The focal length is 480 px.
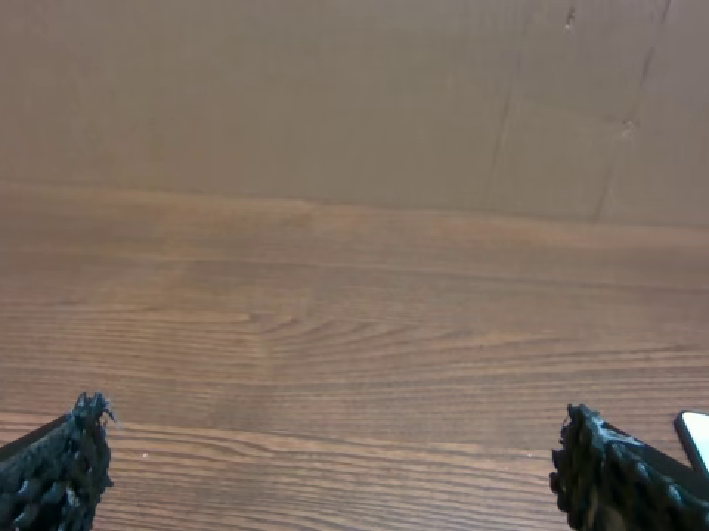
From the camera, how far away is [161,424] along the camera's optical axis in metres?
0.299

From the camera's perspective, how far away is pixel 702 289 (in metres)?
0.490

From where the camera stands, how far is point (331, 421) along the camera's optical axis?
312mm

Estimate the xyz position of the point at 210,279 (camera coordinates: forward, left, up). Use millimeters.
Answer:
(448, 136, -13)

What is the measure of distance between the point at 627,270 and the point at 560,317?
14.2 cm

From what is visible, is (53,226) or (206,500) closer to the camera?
(206,500)

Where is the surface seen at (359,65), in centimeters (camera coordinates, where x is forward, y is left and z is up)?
(54.6, -0.5, 22.8)

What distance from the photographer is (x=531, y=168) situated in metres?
0.600

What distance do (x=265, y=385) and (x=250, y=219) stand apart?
0.904 feet

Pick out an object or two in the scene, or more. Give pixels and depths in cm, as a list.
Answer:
- brown wall (338, 89): 55.9 cm

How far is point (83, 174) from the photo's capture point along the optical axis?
2.018ft

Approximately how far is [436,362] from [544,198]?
0.347m

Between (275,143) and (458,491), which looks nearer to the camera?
(458,491)

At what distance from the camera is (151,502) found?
253mm

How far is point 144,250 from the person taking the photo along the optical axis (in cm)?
48.6

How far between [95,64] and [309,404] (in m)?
0.485

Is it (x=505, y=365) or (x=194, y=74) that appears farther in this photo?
(x=194, y=74)

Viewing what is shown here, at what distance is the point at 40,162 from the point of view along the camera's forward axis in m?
0.609
